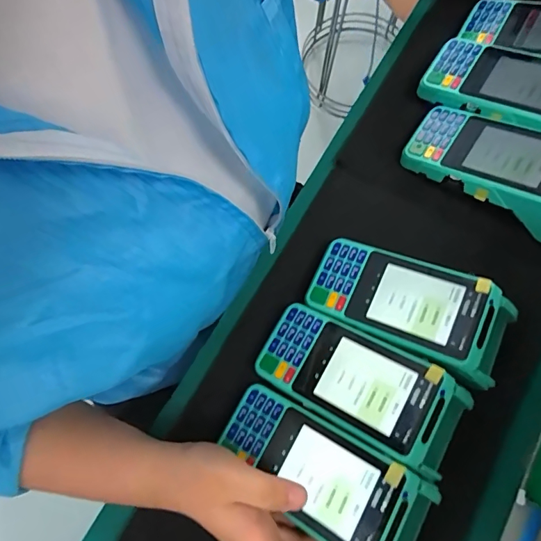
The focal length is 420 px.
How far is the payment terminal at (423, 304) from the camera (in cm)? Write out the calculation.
Endpoints: (323, 254), (500, 344)
Physical size ≈ 17.6 cm
Apparent size = √((500 − 323)² + (344 − 254)²) = 199 px
Depth = focal length × physical size / apparent size = 420 × 17.6 / 199 = 37.1 cm
